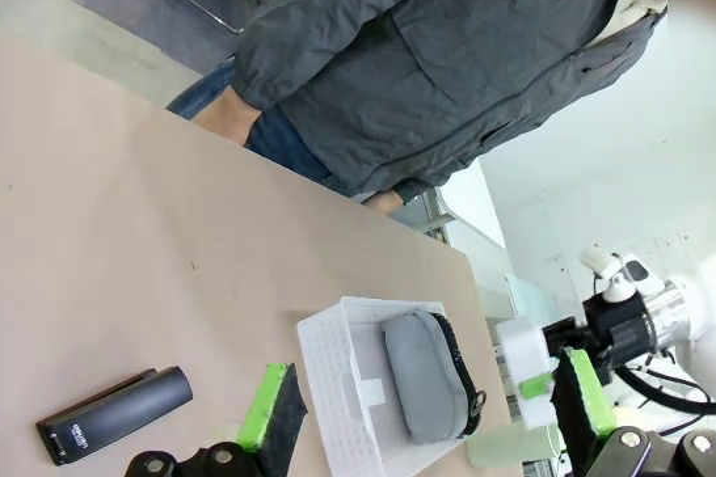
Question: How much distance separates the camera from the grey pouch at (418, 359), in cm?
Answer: 64.3 cm

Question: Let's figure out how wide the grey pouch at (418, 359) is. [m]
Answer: 0.105 m

